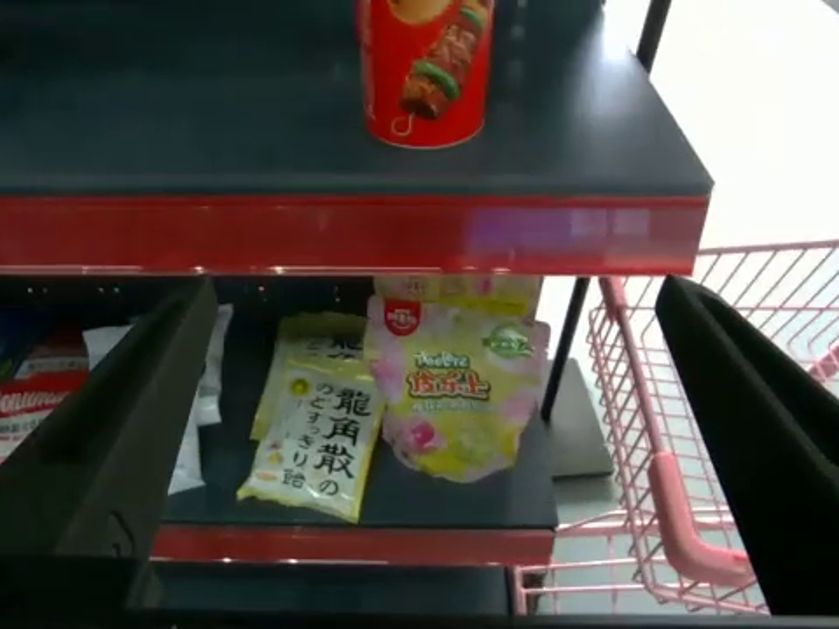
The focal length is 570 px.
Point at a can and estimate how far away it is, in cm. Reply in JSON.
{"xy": [423, 35], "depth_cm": 26.0}
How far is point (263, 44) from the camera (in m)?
0.427
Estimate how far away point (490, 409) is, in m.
0.556
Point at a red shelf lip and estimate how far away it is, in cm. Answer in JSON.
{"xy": [369, 235], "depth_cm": 28.7}
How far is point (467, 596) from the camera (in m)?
0.921
